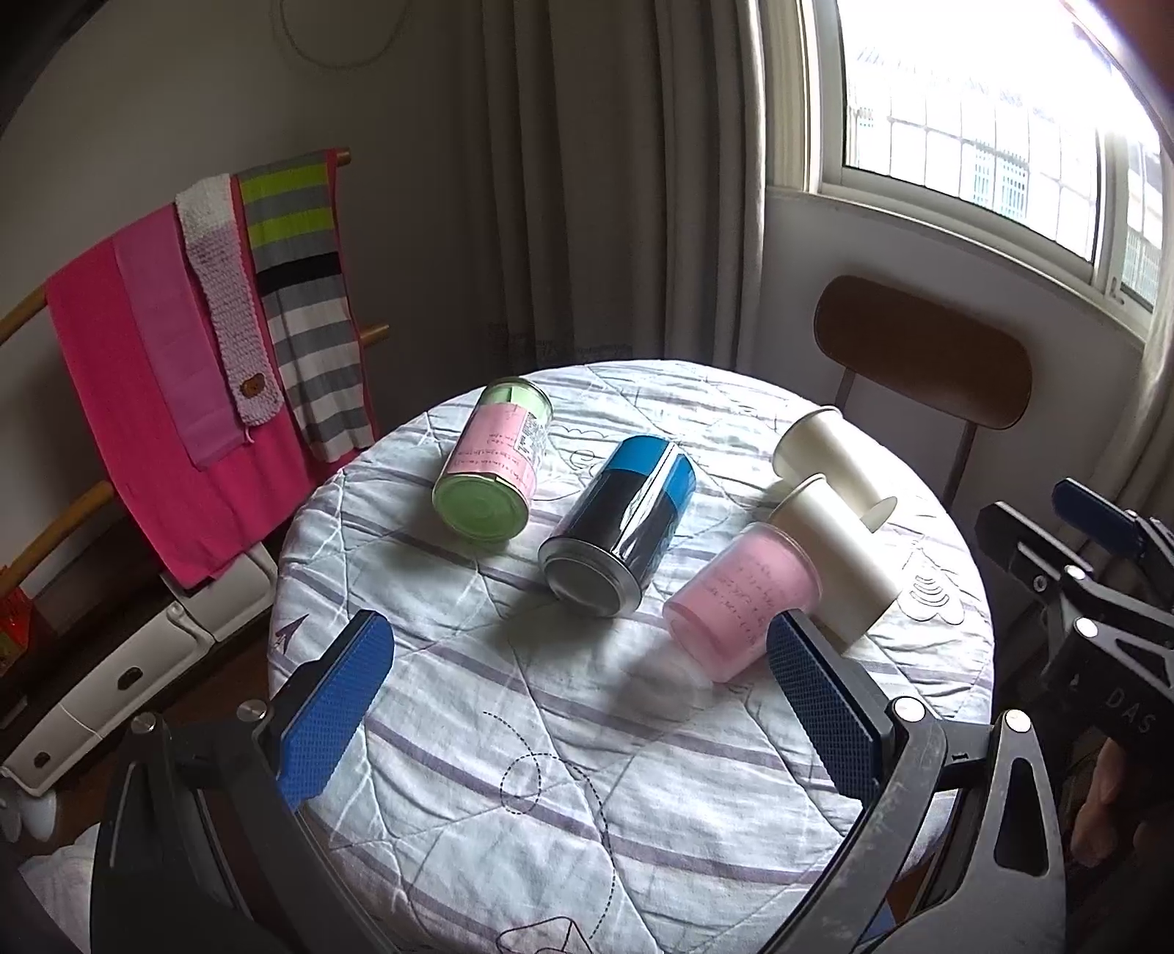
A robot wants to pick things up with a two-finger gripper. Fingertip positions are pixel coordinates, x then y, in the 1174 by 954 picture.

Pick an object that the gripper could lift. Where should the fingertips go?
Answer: [[571, 502], [696, 540]]

